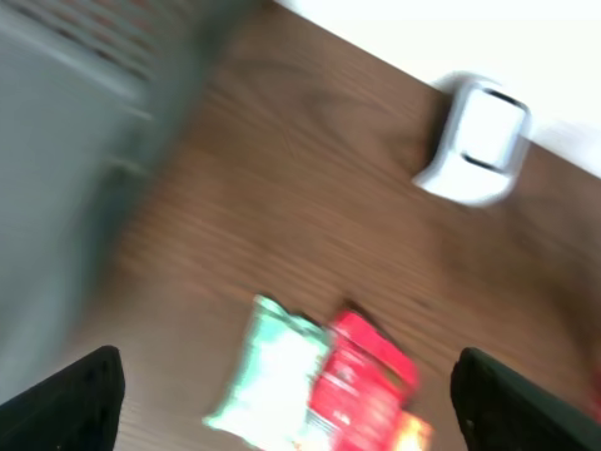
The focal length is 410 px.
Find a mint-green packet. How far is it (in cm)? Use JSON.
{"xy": [261, 414], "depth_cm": 38.2}
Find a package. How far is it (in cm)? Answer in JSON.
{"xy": [366, 381], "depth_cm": 40.8}
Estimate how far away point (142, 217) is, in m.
0.403
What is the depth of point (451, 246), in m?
0.509
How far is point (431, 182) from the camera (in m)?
0.484
